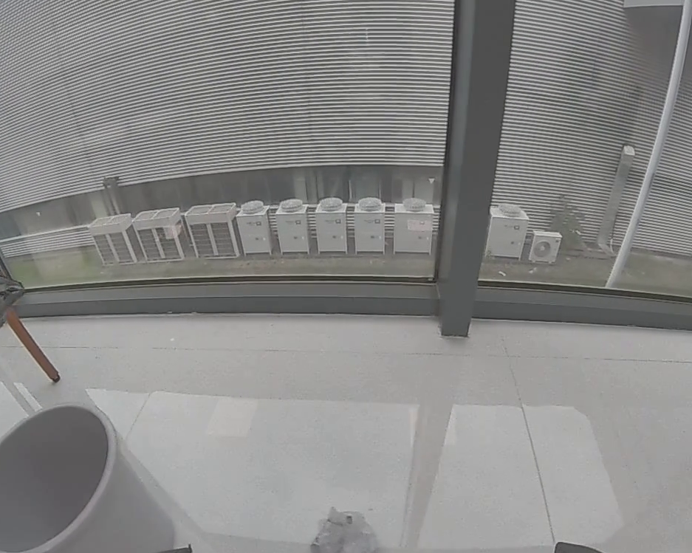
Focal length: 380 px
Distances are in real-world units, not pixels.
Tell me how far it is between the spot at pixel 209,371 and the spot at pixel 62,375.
41.4 cm
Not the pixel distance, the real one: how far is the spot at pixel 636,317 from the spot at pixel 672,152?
43.4 cm
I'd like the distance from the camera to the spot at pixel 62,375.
81.9 cm
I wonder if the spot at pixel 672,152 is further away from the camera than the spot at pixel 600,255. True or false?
false
